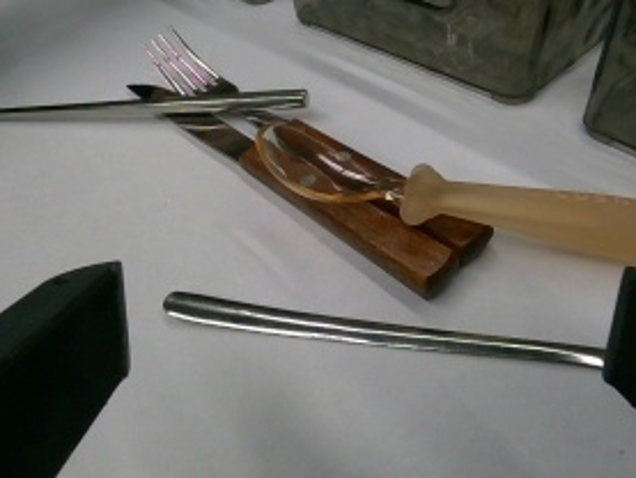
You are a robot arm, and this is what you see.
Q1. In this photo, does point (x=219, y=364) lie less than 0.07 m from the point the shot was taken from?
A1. no

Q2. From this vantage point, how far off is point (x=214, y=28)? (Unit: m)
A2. 0.297

